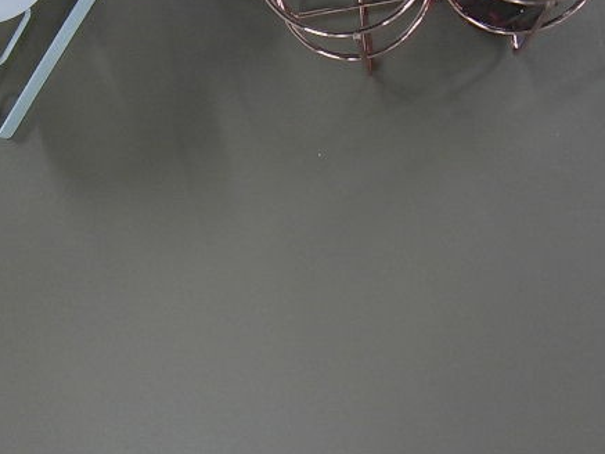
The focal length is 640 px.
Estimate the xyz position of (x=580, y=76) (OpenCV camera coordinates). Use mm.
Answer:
(168, -91, 384)

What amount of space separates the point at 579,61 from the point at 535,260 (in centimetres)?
12.4

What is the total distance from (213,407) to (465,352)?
0.17 meters

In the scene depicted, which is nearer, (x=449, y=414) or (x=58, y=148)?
(x=449, y=414)

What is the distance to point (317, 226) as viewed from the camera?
0.42 meters

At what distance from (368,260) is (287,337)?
75 mm

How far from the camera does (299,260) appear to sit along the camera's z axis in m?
0.42

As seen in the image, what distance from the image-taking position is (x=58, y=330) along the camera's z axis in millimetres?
457

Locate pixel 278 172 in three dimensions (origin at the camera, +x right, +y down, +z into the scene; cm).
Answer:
(-1.5, -3.6, 42.1)

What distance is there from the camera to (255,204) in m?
0.43

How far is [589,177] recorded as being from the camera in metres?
0.39

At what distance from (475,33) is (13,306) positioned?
0.36 metres

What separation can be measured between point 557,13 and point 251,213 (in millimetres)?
227

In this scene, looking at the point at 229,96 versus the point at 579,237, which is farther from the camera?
the point at 229,96

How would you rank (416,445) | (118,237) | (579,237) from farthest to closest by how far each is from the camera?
1. (118,237)
2. (416,445)
3. (579,237)

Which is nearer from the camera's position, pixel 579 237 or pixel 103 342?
pixel 579 237

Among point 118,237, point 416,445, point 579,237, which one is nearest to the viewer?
point 579,237

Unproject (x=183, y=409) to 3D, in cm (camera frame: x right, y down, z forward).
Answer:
(-8.1, 12.5, 44.4)

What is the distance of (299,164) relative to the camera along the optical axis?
419 mm

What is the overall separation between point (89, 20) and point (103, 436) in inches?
11.26

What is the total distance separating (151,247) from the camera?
1.446ft

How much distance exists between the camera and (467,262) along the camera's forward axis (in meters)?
0.40

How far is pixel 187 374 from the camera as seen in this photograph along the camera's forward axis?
442mm
